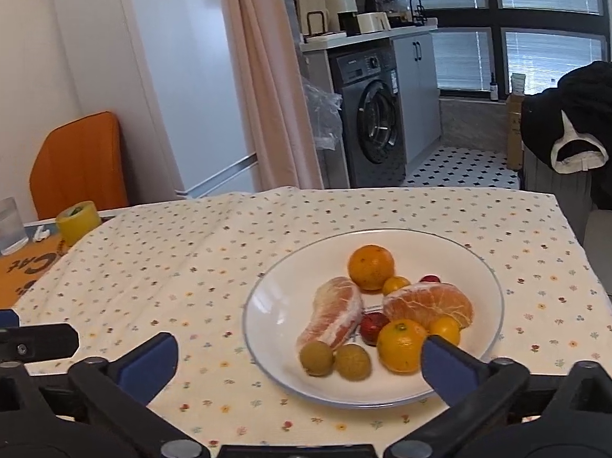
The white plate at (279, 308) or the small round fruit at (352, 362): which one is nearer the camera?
The small round fruit, it seems.
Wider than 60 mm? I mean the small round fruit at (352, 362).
No
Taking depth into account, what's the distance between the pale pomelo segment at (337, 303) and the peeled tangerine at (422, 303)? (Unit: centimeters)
Roughly 6.9 cm.
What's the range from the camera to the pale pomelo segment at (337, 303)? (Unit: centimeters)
It's 31.7 cm away.
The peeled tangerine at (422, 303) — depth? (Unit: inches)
Its depth is about 11.4 in.
